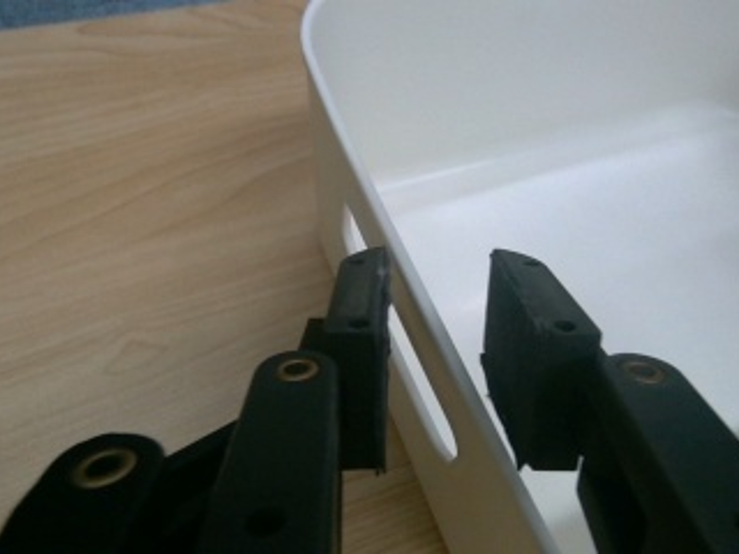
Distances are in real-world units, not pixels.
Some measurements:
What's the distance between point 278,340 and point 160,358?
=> Approximately 4.2 centimeters
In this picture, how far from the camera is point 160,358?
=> Approximately 18.3 centimeters
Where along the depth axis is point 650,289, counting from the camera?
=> Approximately 21.4 centimeters
